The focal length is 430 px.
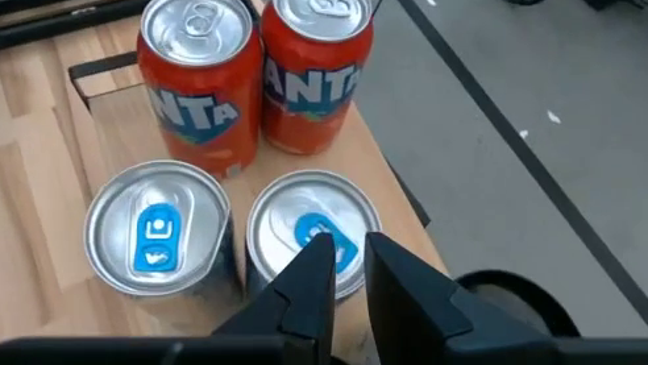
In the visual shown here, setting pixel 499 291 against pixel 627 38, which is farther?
pixel 627 38

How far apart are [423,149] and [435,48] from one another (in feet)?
1.679

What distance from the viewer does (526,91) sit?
1.758 metres

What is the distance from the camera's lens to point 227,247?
163 mm

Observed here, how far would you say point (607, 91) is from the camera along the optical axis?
1.832 metres

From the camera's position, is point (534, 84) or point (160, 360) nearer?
point (160, 360)

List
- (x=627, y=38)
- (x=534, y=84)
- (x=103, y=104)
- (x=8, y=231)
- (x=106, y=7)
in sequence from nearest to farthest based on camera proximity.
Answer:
1. (x=103, y=104)
2. (x=8, y=231)
3. (x=106, y=7)
4. (x=534, y=84)
5. (x=627, y=38)

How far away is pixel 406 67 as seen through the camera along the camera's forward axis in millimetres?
1721

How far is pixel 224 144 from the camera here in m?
0.259

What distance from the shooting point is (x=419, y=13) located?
73.52 inches

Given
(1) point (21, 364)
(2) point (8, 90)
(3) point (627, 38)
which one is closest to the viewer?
(1) point (21, 364)

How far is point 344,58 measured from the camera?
0.758ft

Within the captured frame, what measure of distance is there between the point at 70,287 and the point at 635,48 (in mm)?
2411

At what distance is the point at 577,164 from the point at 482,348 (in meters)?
1.851

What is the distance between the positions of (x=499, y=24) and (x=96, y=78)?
1.971 m

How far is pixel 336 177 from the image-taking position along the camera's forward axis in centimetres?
17.5

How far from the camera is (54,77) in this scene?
0.486 meters

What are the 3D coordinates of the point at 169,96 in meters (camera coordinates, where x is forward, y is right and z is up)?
(0.213, -0.078, 0.043)

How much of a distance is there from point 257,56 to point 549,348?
210 mm

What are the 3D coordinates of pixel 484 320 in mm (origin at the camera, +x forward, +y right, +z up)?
(63, 23, -20)

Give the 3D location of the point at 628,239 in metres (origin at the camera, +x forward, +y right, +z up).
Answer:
(1.530, 1.073, -0.199)

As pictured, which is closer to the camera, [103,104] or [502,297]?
[502,297]

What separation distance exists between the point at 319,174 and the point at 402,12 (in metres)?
1.868
